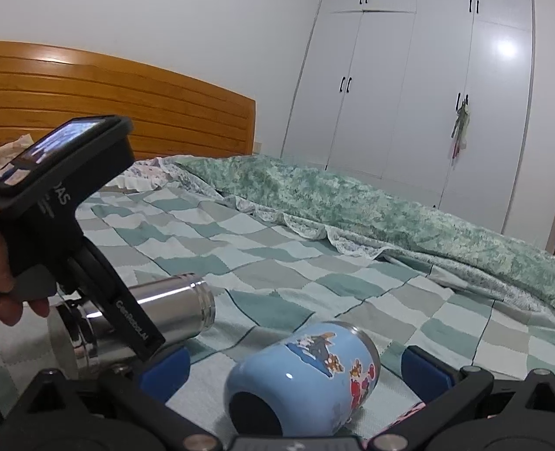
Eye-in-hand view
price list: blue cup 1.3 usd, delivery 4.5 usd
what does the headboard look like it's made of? it looks like it's made of wood with a warm orange-brown finish.
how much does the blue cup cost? the blue cup costs 1.3 usd.
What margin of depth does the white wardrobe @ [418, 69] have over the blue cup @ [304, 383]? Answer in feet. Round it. 6 feet
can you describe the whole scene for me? this is a bedroom with a bed covered in a green, grey and white checkered spread, with a white wardrobe behind it. a shiny metal cup and a light blue cup with cartoon pictures are lying on the bed. a hand at the left holds a black device near the metal cup, and dark gripper jaws show along the bottom.
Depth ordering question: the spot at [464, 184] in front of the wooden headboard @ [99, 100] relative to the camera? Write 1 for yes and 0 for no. 0
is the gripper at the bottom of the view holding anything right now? doesn't look like it, jaws are open
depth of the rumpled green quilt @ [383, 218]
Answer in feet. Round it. 3 feet
